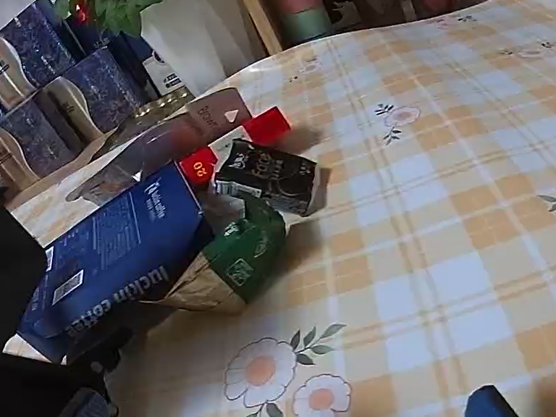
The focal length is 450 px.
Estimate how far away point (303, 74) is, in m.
0.50
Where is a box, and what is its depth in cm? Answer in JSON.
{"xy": [137, 245], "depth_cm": 26.9}
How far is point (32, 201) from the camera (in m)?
0.64
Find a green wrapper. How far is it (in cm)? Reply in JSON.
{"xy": [234, 267], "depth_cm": 23.7}
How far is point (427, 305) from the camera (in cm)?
20.3
